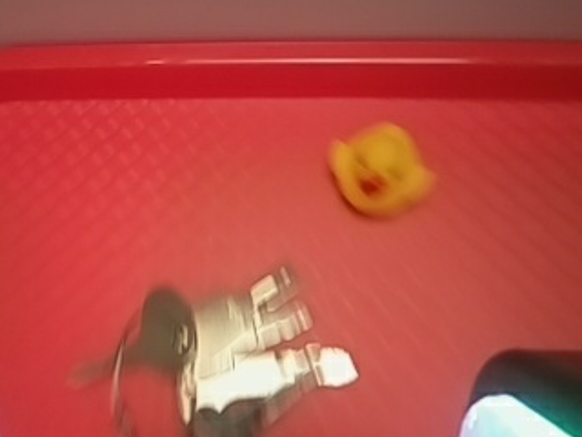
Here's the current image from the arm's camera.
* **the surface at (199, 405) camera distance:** 21.3 centimeters
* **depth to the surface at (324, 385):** 21.8 centimeters
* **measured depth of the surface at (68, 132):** 24.7 centimeters
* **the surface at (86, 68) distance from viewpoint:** 24.1 centimeters
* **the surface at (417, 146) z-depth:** 24.7 centimeters
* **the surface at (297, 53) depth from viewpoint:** 24.4 centimeters
